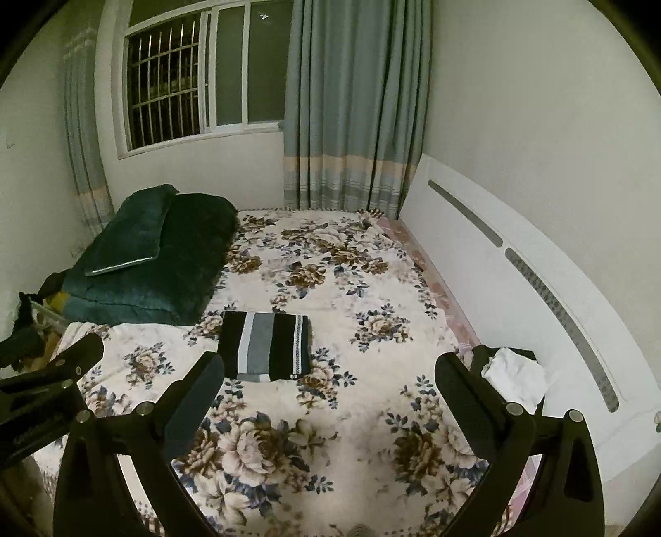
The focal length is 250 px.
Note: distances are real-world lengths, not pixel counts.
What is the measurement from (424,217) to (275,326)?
1009 millimetres

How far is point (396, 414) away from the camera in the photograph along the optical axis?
60.7cm

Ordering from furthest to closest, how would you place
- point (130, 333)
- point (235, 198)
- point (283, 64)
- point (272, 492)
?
point (235, 198), point (283, 64), point (130, 333), point (272, 492)

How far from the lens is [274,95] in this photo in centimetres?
129.2

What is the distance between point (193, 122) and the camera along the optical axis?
1378mm

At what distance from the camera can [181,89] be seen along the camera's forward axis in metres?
1.199

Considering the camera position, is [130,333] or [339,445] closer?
[339,445]

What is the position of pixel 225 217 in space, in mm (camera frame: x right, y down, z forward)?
(-504, -302, 1140)

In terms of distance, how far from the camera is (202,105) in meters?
1.276

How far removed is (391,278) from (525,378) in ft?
2.173

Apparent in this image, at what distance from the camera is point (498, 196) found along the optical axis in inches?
30.73

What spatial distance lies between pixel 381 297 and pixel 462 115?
0.979m

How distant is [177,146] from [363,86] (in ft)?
4.129

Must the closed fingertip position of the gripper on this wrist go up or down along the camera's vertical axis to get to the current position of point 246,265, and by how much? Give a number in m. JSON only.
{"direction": "up", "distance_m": 0.093}

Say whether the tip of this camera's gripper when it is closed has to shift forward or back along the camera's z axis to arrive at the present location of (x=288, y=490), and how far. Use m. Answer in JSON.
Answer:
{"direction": "forward", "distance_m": 0.302}

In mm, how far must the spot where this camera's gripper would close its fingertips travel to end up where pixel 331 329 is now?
717

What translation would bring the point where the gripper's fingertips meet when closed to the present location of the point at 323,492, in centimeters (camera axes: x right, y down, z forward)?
(-1.4, 45.6, 30.5)

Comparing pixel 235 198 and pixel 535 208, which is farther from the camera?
pixel 235 198

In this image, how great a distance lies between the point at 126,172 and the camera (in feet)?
4.391

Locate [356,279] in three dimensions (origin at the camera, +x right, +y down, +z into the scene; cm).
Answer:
(11.2, 0.0, 102.7)

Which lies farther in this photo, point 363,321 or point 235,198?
point 235,198

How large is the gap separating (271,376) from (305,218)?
95.5 centimetres

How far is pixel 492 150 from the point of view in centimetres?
77.3

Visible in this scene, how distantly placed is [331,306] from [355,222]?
0.665 metres

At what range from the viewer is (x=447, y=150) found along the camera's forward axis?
110.8 centimetres

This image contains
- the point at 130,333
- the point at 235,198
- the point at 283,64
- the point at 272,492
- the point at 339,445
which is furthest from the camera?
the point at 235,198

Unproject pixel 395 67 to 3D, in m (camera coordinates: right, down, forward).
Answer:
(0.389, -1.229, 1.054)
